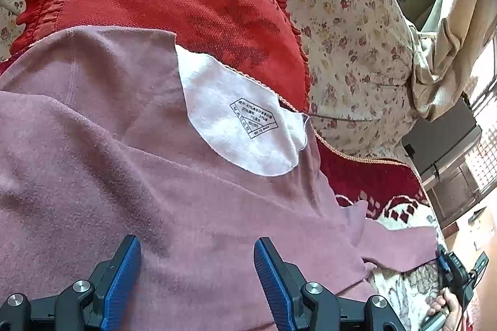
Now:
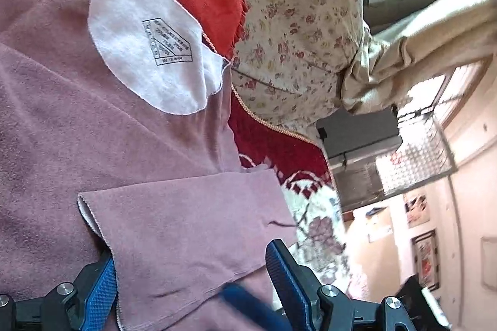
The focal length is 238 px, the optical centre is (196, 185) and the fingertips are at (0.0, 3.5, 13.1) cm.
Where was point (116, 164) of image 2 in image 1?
[238, 226]
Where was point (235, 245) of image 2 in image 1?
[335, 281]
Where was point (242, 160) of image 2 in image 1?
[339, 200]
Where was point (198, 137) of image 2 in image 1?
[297, 189]
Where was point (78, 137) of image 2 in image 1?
[205, 210]
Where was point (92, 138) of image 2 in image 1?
[215, 208]
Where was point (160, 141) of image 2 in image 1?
[268, 201]
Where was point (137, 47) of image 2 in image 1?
[232, 128]
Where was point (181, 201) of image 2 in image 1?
[291, 246]
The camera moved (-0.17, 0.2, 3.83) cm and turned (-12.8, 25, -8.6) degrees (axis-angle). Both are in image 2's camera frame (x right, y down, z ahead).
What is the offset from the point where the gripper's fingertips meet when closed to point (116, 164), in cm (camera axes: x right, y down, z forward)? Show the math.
Same point in image 1: (238, 226)
Lens distortion: too large to triangulate
Depth ≈ 13.6 cm
Right of the camera ≈ -4.8 cm
Down from the camera ≈ -1.3 cm
Offset = (right, down, depth) − fingertips = (-4.8, -1.3, 13.6) − (0.0, 3.5, 13.1) = (-4.8, -4.8, 0.5) cm
Between the fingers? no
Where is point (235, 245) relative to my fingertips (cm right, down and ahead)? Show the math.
Same point in image 1: (335, 281)
Lens distortion: too large to triangulate
Depth ≈ 21.1 cm
Right of the camera ≈ 3.6 cm
Down from the camera ≈ 5.5 cm
Offset = (right, down, depth) − fingertips = (3.6, 5.5, 21.1) − (0.0, 3.5, 13.1) = (3.6, 2.0, 8.0) cm
Between the fingers? no
